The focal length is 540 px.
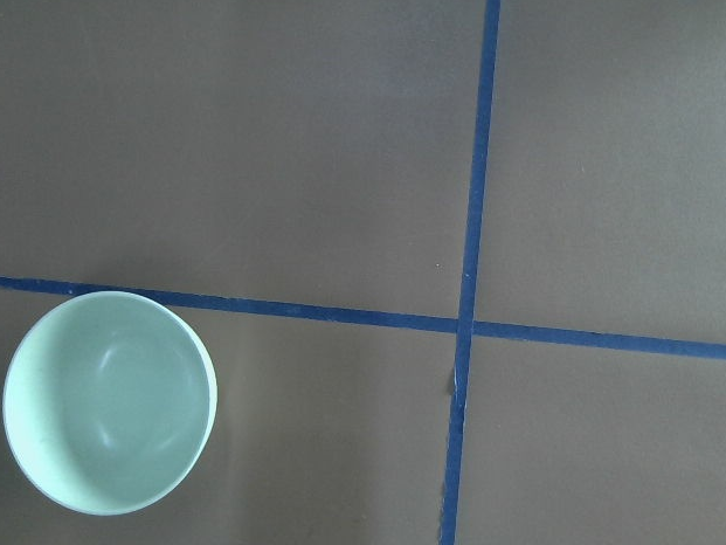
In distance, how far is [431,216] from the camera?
38.3 centimetres

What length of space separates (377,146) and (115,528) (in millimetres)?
332

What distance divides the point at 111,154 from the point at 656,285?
0.402 metres

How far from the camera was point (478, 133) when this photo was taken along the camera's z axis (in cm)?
38.5

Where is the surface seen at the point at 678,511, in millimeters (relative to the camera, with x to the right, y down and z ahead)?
(209, 158, 357)

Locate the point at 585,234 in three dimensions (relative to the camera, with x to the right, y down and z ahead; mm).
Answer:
(154, -26, 374)

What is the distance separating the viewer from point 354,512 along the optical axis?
372mm

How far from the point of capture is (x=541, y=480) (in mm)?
365

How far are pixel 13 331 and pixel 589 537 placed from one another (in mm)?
435

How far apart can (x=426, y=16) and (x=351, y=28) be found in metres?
0.055

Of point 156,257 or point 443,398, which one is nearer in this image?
point 443,398

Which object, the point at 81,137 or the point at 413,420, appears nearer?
the point at 413,420

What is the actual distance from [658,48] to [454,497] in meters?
0.344

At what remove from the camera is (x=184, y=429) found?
1.224 feet

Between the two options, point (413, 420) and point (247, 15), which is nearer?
point (413, 420)

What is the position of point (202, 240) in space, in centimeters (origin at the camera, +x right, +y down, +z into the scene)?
(-11.7, -2.4, 39.5)

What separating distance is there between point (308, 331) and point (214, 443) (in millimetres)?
104

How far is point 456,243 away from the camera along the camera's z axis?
0.380m

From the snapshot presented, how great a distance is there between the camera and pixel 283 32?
0.402 meters

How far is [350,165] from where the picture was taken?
390 mm

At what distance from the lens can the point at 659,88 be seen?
0.378 meters
